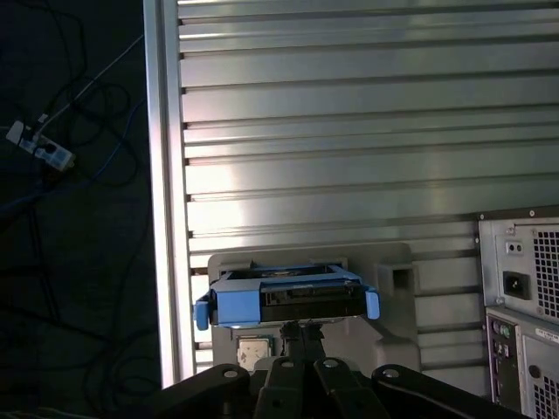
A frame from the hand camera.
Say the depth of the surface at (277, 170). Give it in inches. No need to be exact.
Depth: 15 inches.
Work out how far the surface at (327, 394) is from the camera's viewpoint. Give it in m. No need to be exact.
Looks like 0.10 meters.
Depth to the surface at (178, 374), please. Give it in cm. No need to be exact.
Roughly 37 centimeters from the viewpoint.
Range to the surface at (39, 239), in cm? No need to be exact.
I'd estimate 116 centimeters.
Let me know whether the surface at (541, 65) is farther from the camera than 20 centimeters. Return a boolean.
True
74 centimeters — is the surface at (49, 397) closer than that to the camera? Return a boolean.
False
